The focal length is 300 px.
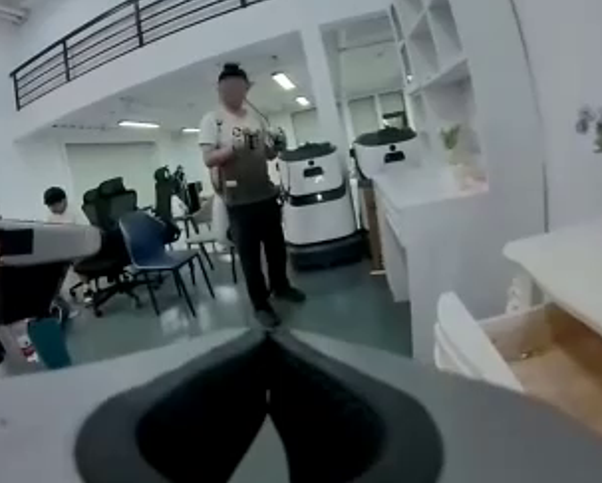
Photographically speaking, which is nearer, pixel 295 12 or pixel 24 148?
pixel 295 12

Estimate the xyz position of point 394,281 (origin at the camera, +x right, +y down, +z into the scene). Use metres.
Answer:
(0.668, 0.295, 2.181)

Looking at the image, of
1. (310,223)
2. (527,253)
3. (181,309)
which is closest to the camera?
(527,253)

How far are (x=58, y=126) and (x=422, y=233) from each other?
244.04 inches

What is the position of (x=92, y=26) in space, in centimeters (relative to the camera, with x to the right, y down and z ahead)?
(-339.9, -339.2, 335.9)

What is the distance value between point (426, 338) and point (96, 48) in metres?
5.586

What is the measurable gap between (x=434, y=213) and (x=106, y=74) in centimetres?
492.1

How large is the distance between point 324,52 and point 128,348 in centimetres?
373.5

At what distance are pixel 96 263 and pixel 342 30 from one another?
13.944 ft

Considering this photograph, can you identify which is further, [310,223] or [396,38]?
[310,223]

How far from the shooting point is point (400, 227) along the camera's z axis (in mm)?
1333

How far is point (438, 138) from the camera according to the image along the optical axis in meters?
1.818

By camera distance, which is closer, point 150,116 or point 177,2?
point 177,2

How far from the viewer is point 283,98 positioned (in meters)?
5.441

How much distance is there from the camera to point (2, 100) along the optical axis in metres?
3.611

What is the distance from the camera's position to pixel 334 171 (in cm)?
292.1

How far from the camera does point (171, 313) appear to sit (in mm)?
2607

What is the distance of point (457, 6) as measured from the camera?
952 mm

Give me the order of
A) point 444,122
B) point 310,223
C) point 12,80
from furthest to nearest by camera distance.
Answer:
1. point 12,80
2. point 310,223
3. point 444,122

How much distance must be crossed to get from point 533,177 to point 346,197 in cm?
202.6

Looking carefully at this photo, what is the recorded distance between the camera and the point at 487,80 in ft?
3.397

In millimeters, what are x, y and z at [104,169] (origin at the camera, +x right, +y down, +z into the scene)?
(-4083, -1353, 5307)

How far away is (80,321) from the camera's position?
2.540 meters
